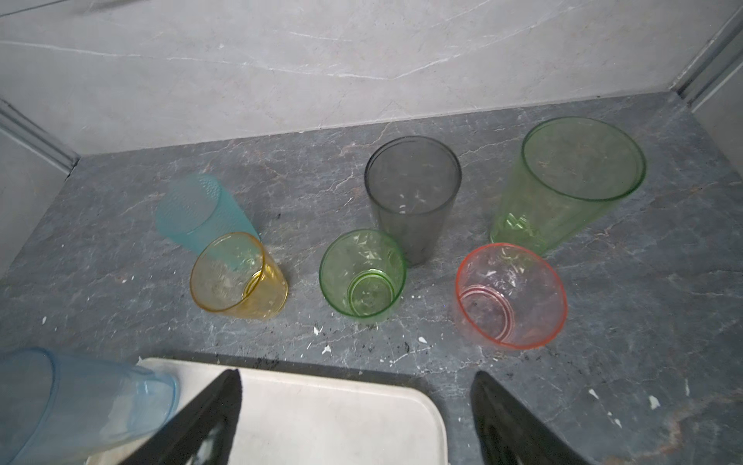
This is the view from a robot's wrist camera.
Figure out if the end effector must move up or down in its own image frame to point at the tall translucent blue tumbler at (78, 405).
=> down
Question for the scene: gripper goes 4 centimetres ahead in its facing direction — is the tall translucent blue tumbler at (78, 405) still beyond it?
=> Yes.
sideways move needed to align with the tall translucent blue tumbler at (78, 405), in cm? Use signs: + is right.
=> -21.5
